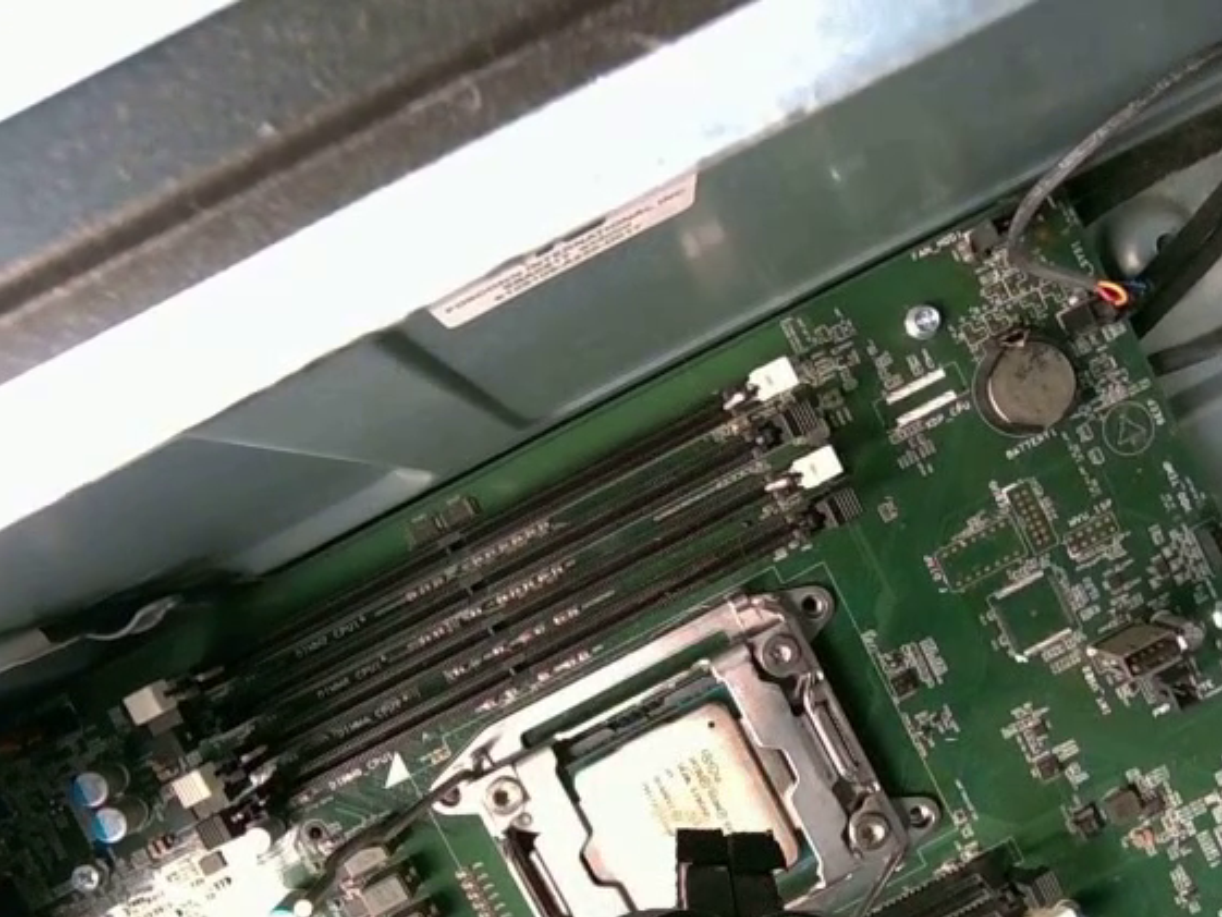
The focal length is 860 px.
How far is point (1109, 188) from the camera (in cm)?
21.2
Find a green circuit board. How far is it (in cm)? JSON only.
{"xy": [1003, 560], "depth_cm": 20.0}
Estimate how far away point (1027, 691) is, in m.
0.201
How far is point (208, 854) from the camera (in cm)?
19.6
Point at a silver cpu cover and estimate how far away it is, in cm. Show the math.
Location: (711, 728)
Edge pixels: (499, 844), (850, 731)
Span in pixels = √((850 − 499)² + (844 − 731)²) = 369 px
Actual span ≈ 8.3 cm
Depth = focal length × actual span ÷ span in pixels = 860 × 8.3 ÷ 369 = 19.3 cm
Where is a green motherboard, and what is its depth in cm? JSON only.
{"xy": [933, 458], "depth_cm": 19.9}
